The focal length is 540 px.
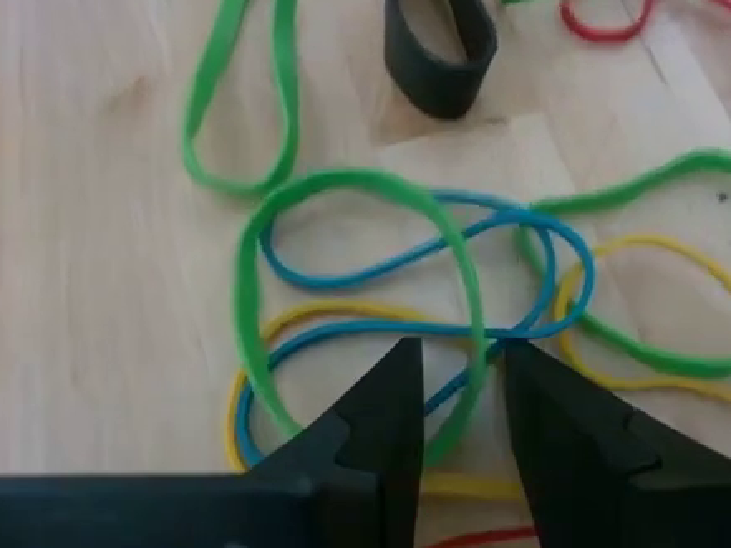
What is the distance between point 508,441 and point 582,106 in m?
0.08

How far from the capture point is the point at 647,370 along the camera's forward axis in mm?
106

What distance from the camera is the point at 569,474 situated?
0.07 meters

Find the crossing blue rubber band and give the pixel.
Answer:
(382, 265)

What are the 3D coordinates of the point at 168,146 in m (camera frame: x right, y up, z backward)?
(-0.047, 0.031, -0.133)

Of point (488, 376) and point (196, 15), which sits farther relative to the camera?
point (196, 15)

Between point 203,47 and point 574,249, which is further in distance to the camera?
point 203,47

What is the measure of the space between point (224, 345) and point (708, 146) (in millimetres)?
123

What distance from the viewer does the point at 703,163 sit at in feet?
0.40

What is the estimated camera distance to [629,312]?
111mm

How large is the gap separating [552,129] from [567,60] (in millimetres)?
23

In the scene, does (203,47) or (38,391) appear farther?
(203,47)

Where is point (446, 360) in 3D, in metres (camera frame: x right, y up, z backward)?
(0.017, -0.018, -0.110)

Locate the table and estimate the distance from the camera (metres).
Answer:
(50, 166), 0.133 metres

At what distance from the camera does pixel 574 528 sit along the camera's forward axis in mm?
71

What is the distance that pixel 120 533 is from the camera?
37mm

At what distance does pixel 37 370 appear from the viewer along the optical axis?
116mm

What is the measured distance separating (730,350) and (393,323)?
0.07m

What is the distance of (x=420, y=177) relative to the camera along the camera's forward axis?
126 millimetres
